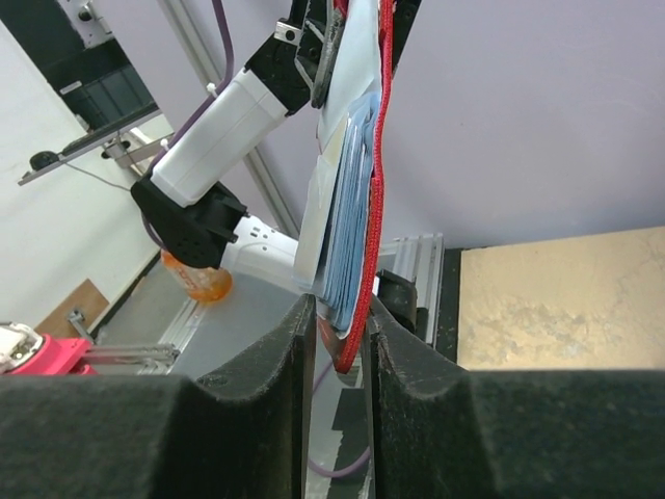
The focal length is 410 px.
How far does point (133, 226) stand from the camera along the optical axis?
3.020 metres

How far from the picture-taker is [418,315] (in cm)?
67.2

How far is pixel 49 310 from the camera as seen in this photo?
2.411 meters

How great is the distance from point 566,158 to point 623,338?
0.946ft

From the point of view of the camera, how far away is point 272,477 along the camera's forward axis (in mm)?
71

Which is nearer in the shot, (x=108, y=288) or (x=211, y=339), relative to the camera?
(x=211, y=339)

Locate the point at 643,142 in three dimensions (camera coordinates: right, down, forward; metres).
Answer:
(0.453, -0.167, 0.599)

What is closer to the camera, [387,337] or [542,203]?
[387,337]

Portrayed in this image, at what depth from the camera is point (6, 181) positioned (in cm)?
227.7

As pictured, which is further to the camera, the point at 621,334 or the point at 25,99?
the point at 25,99

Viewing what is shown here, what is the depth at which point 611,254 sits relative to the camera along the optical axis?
2.066 feet

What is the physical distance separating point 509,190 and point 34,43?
107.3 centimetres

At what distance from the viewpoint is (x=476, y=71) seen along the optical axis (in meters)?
0.598

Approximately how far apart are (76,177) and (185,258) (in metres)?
2.701

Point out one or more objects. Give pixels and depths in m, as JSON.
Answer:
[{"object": "cards", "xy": [345, 224], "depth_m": 0.138}]

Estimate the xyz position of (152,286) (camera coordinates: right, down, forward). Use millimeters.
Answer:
(-1333, 223, 2892)

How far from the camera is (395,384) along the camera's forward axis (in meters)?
0.068

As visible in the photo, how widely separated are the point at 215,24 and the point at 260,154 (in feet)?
0.748
